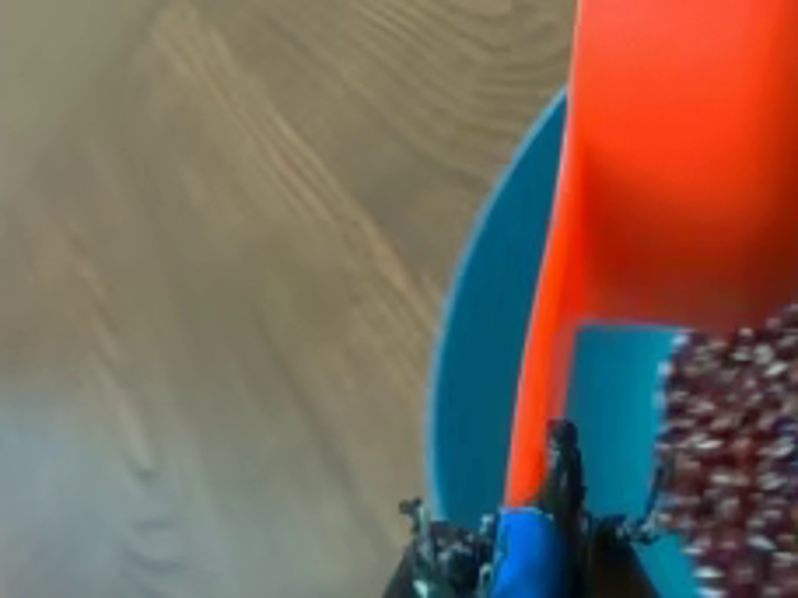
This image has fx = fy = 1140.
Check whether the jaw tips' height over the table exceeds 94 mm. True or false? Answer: True.
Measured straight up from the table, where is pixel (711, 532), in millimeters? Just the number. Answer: 50
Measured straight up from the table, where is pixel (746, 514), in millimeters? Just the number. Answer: 49
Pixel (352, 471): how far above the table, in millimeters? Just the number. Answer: 0
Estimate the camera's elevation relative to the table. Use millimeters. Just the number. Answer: 260
